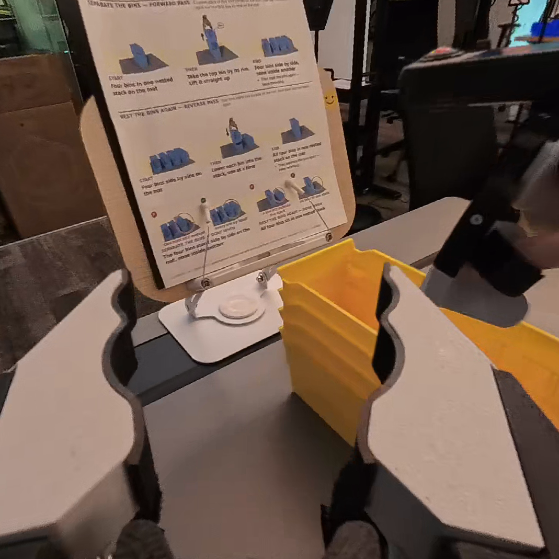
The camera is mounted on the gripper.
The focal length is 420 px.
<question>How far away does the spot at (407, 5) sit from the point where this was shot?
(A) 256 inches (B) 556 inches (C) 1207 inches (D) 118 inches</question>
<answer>(D) 118 inches</answer>
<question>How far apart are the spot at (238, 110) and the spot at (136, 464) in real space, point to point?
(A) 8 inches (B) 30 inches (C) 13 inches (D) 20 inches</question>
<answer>(D) 20 inches</answer>
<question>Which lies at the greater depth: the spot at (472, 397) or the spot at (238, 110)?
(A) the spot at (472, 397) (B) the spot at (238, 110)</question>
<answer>(B) the spot at (238, 110)</answer>
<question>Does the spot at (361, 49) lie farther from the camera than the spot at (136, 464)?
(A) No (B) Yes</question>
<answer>(B) Yes</answer>
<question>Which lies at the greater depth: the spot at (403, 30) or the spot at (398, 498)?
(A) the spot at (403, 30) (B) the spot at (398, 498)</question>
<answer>(A) the spot at (403, 30)</answer>
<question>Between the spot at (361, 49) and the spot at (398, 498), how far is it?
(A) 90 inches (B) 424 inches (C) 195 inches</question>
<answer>(A) 90 inches</answer>
